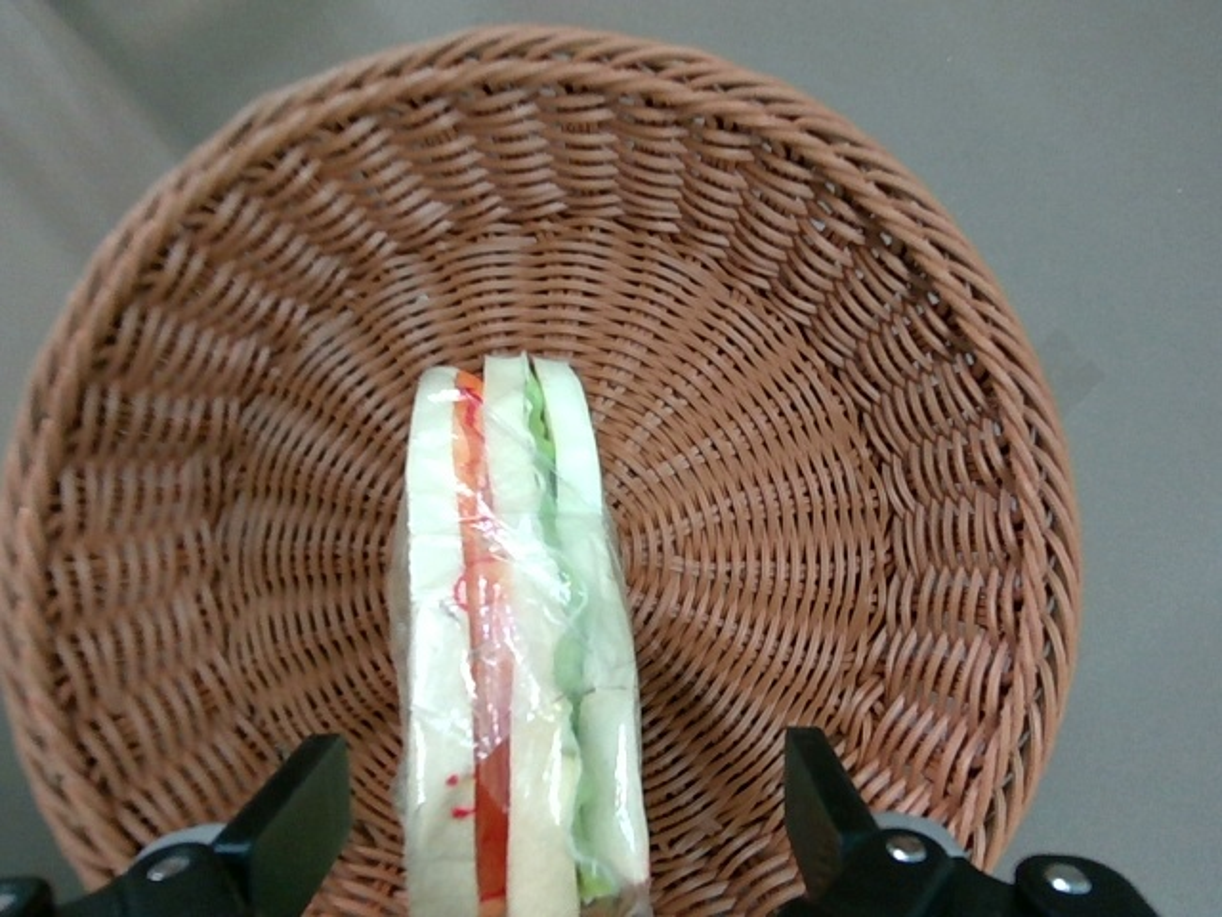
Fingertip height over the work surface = 9.1 cm
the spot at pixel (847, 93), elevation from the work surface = 0.0 cm
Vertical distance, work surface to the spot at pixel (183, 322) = 3.8 cm
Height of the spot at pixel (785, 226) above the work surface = 3.6 cm
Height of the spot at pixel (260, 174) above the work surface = 5.0 cm
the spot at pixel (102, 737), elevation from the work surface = 4.5 cm
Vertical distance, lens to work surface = 25.5 cm
